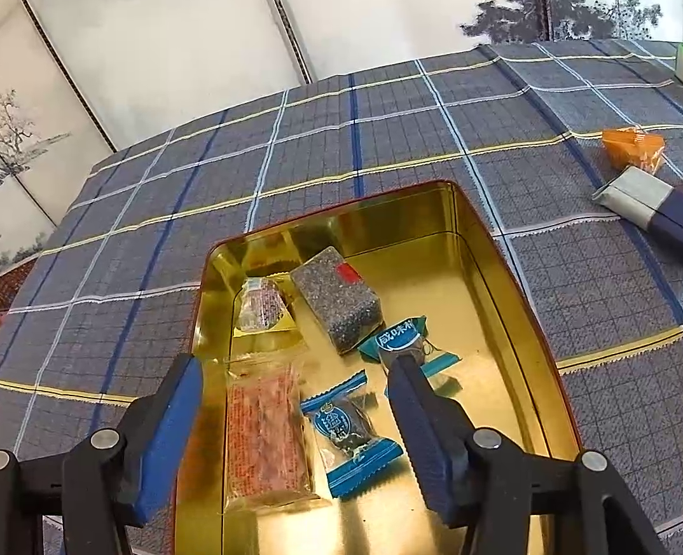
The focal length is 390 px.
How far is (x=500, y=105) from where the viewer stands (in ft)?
1.220

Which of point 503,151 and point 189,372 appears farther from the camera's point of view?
point 503,151

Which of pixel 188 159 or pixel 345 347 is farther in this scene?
pixel 188 159

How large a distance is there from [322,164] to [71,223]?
392mm

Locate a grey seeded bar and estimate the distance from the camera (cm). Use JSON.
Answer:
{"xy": [339, 297], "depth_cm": 22.6}

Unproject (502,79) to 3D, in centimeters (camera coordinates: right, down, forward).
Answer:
(20.6, -24.0, 41.2)

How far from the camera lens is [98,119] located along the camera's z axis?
2.304 feet

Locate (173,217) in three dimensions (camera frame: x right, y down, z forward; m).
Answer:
(-0.178, -0.063, 0.387)

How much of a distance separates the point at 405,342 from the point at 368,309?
0.033 metres

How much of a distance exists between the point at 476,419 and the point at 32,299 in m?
0.488

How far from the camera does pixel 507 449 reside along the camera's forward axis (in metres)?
0.073

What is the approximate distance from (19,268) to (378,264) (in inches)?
60.55

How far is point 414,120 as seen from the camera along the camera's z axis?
390 mm

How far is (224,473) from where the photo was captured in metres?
0.192

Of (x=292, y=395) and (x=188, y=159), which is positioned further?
(x=188, y=159)

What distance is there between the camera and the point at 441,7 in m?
0.556

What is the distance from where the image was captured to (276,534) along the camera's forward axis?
16.7cm

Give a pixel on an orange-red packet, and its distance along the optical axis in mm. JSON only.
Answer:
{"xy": [266, 434], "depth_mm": 188}

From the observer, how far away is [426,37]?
1.980 ft

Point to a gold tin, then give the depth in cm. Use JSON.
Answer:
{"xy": [507, 288], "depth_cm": 18.9}
